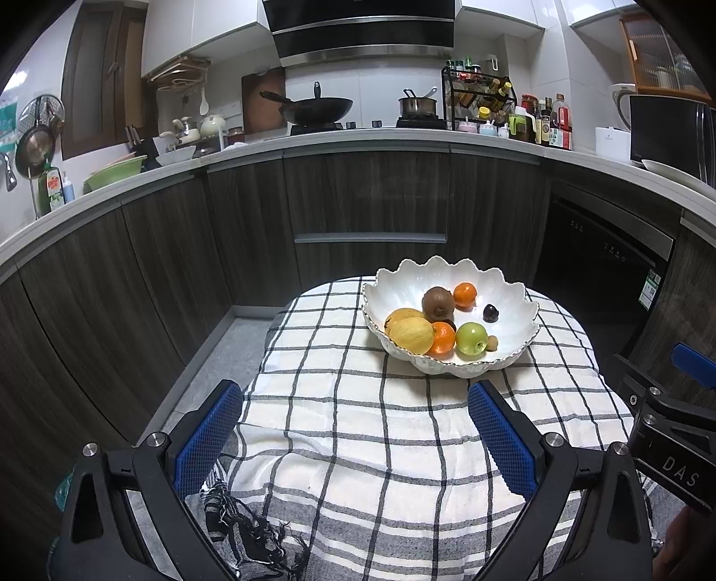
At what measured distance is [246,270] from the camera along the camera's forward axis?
115.7 cm

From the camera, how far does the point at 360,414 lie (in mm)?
319

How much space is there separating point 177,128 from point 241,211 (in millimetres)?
850

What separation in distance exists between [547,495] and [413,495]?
232mm

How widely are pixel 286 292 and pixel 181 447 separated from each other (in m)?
1.166

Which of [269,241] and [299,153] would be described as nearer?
[299,153]

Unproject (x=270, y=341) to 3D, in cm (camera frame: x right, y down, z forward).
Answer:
(-14.1, 6.2, 44.2)

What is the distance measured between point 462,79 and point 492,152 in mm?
500

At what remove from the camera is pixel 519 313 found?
1.312 ft

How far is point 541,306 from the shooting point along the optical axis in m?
0.477

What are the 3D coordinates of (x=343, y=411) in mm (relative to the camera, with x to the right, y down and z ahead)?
(-14, 133, 323)

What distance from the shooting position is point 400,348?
0.331 meters

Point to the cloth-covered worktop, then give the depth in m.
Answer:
(573, 339), 0.384 m

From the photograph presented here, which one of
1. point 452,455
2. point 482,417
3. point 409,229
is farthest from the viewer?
point 409,229

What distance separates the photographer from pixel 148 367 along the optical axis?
0.717 meters

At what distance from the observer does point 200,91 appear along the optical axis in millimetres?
1052

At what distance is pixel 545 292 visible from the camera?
0.880 metres

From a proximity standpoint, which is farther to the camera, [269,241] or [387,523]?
[269,241]
